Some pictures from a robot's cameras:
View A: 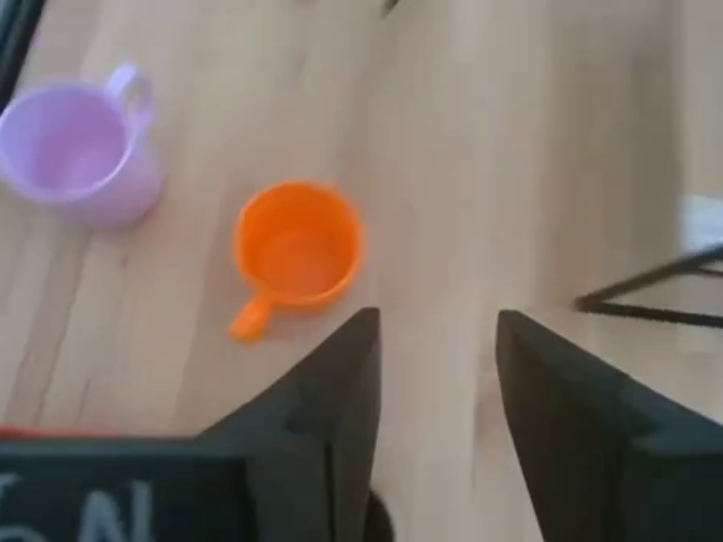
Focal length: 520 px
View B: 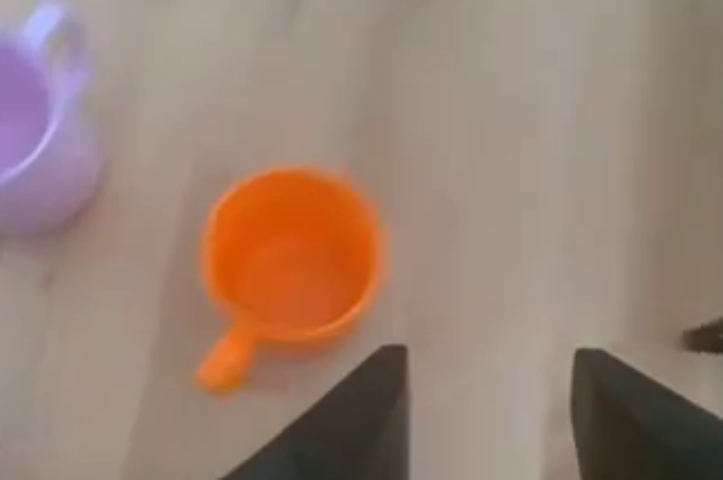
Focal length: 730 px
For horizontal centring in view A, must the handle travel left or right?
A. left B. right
B
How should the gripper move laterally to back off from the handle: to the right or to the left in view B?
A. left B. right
B
